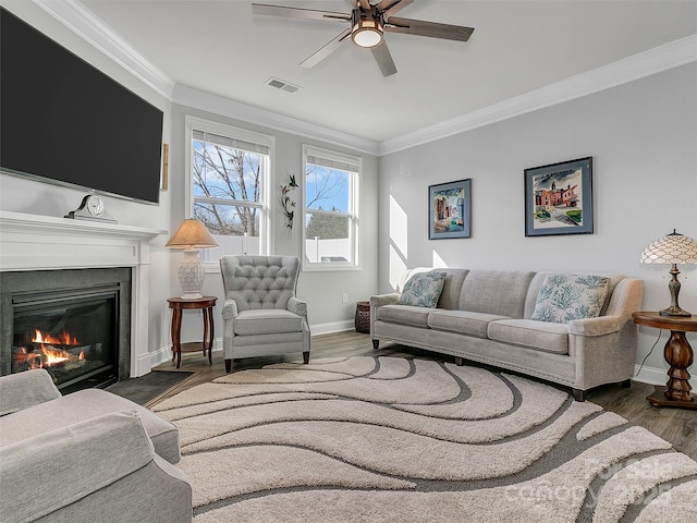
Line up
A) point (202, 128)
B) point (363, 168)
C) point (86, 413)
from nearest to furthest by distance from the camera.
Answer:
point (86, 413), point (202, 128), point (363, 168)

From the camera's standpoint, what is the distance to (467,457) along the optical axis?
1.87 metres

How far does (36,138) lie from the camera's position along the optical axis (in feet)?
7.48

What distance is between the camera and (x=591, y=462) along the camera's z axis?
1.84m

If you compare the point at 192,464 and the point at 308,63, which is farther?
the point at 308,63

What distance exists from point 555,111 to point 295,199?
9.66ft

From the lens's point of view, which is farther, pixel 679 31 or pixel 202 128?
pixel 202 128

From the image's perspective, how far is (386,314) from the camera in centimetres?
413

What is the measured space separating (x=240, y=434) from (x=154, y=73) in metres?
3.15

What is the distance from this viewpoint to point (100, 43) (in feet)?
9.43

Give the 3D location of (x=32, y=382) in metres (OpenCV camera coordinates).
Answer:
(-1.19, 0.46, 1.46)

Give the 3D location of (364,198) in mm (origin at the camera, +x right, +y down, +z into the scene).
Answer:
(226, -895, 5562)

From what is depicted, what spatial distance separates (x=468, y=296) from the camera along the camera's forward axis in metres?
4.08

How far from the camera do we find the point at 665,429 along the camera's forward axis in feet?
7.39

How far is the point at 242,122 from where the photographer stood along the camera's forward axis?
4.34 m

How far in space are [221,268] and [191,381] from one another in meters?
1.13

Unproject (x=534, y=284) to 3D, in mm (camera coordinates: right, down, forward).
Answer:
(1751, 221, 3670)

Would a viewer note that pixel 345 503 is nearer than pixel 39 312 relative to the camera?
Yes

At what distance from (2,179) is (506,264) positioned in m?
4.18

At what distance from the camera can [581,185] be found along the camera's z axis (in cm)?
359

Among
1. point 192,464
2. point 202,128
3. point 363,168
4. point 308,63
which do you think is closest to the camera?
point 192,464

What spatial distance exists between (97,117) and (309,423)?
2.55m

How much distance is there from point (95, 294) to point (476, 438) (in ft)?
9.10
